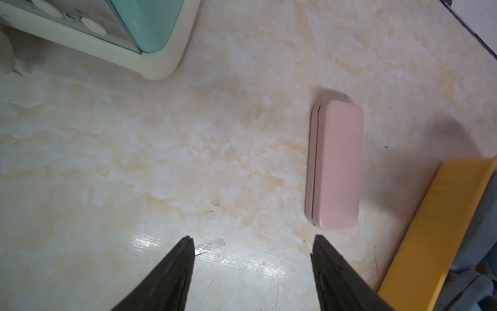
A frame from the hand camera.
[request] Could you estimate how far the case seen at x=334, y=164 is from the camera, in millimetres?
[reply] About 222 mm
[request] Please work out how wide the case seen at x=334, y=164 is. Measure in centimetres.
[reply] About 7.1 cm
